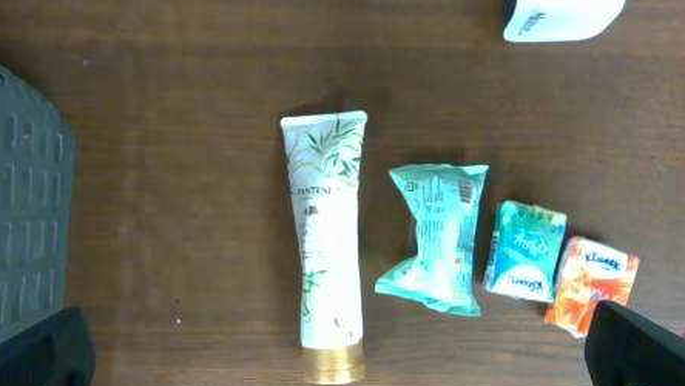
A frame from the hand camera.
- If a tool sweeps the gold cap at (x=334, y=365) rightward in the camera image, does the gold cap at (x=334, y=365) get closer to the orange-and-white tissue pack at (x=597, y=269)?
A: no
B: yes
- B: yes
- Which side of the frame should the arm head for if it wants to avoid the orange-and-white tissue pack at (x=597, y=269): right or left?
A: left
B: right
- A: left
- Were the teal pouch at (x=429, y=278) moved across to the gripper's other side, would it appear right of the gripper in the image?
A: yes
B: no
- B: no
